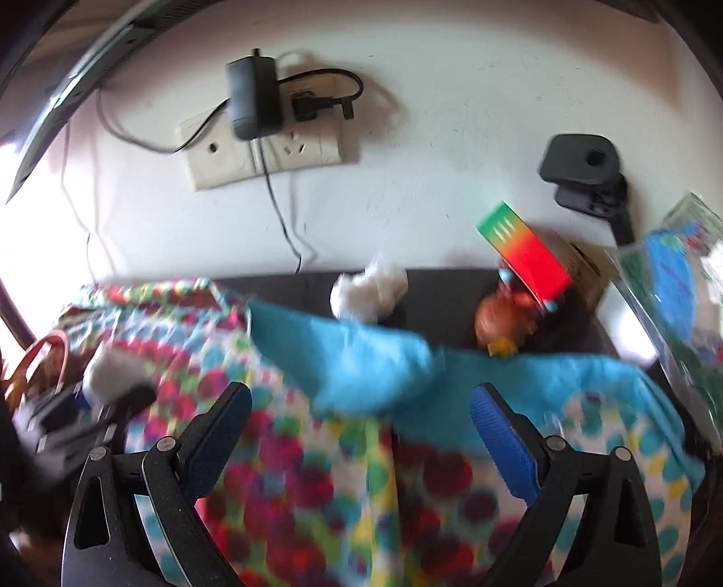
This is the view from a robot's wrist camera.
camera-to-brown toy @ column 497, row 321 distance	18.0 centimetres
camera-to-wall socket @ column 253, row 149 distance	22.0 centimetres
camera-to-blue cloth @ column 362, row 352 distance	19.7 centimetres
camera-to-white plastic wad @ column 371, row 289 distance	22.1 centimetres
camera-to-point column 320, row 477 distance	14.5 centimetres
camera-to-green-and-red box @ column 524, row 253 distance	16.1 centimetres
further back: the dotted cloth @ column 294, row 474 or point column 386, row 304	point column 386, row 304
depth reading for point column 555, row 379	16.1 centimetres
